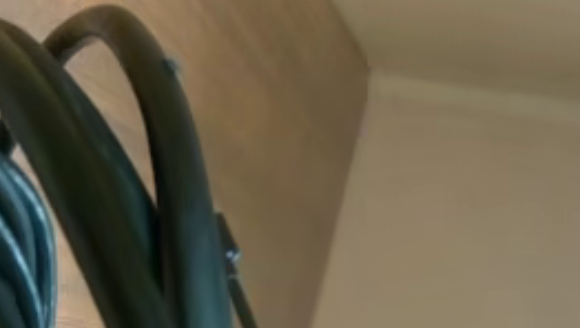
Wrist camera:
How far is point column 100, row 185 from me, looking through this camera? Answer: 2.6 inches
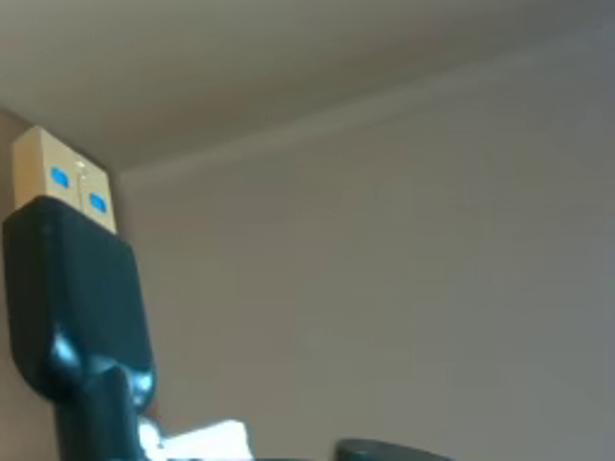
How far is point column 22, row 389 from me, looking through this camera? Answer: 25.2 inches
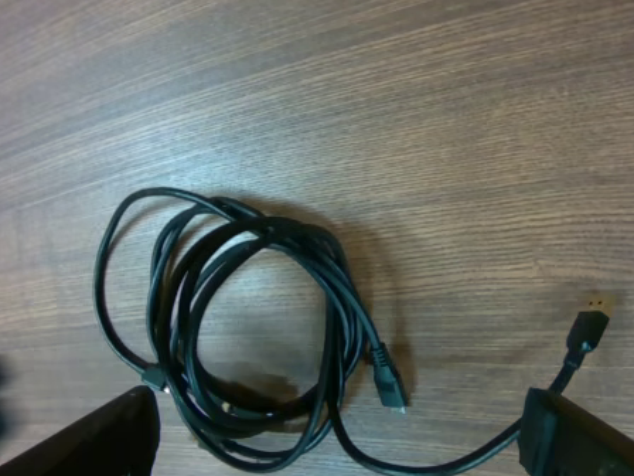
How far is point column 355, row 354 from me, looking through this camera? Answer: 10.4 inches
